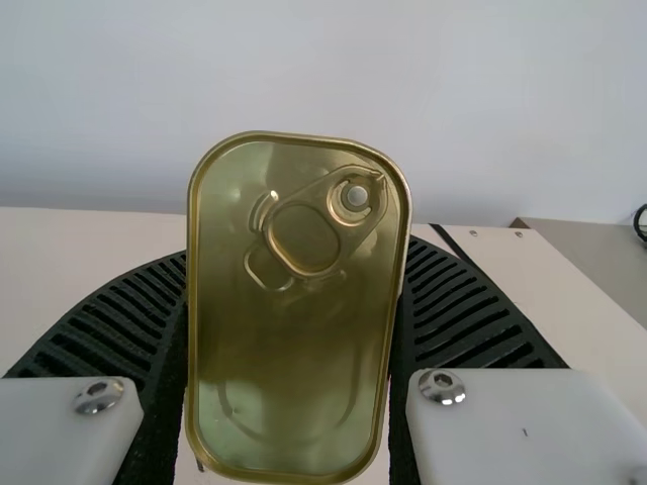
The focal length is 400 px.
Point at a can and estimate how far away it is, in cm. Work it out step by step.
Location: (299, 217)
Endpoints: (188, 300), (394, 317)
Size in the image = √((394 − 188)² + (317 − 300)²) = 207 px
True size ≈ 5.1 cm
Distance from the camera = focal length × true size / size in the image = 400 × 5.1 / 207 = 9.9 cm
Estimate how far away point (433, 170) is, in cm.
60.5
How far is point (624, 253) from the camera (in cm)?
93.1
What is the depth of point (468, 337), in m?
0.085
